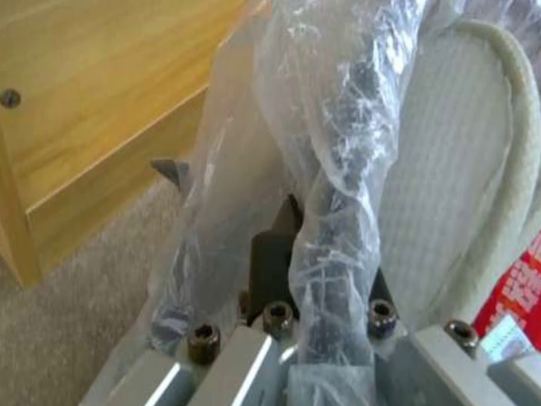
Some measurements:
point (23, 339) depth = 30.3 cm
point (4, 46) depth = 29.7 cm
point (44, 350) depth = 30.5 cm
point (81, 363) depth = 31.1 cm
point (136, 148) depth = 32.0 cm
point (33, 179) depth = 26.3 cm
